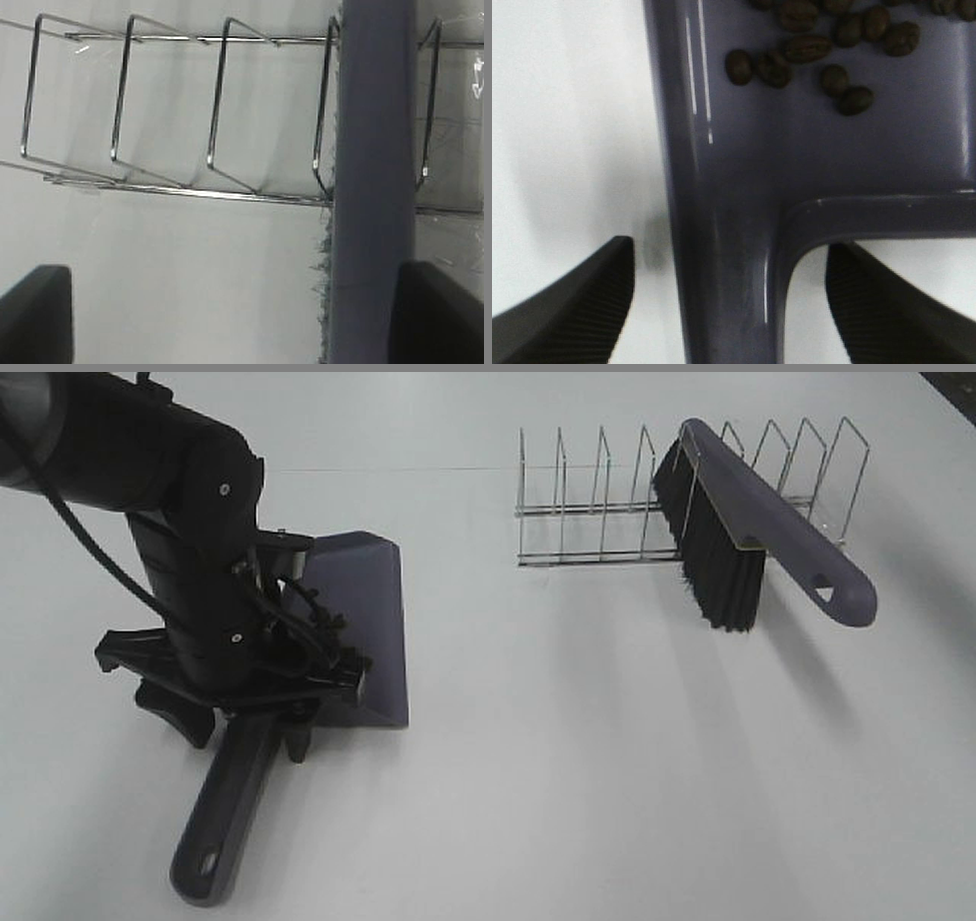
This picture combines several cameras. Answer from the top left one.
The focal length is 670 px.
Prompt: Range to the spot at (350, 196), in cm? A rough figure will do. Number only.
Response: 25

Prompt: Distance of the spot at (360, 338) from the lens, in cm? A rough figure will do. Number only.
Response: 23

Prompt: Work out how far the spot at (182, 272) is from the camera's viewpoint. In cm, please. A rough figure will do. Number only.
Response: 35

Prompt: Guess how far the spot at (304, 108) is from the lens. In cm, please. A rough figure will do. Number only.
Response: 34

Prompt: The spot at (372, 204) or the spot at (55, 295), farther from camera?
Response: spot at (372, 204)

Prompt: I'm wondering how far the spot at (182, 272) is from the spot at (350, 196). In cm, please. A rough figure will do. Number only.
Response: 13

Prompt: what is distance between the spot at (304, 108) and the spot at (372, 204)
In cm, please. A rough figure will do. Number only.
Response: 11

